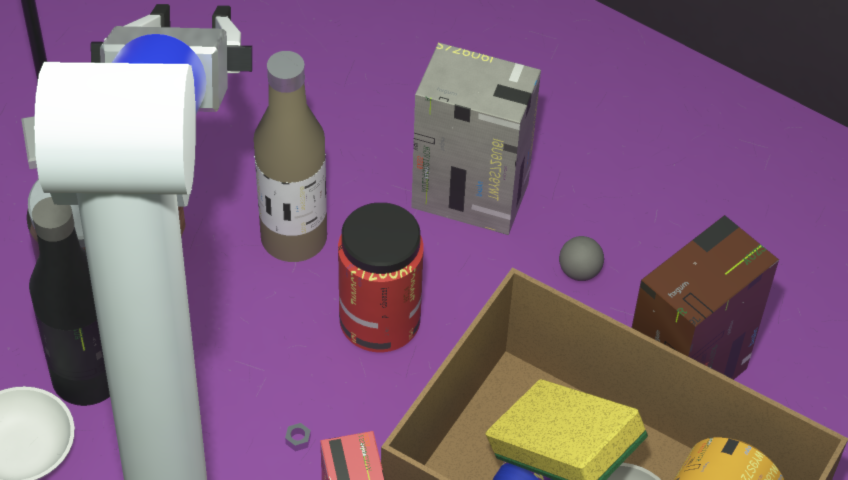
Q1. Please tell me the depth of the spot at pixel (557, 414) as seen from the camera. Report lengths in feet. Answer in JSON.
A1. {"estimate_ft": 5.1}

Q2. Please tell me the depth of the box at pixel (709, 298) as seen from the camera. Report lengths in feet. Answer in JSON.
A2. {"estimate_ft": 5.0}

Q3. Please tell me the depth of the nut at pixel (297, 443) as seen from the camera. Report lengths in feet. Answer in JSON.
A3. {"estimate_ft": 5.3}

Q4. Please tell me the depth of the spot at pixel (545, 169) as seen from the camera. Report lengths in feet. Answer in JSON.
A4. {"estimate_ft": 5.9}

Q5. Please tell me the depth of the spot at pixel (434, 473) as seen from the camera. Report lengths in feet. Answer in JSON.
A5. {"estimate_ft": 4.8}

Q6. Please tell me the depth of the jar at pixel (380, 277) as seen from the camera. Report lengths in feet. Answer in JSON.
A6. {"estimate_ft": 5.2}

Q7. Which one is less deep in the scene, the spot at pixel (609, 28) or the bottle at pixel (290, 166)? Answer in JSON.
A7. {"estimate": "bottle at pixel (290, 166)"}

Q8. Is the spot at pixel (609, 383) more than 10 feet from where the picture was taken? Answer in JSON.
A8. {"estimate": false}

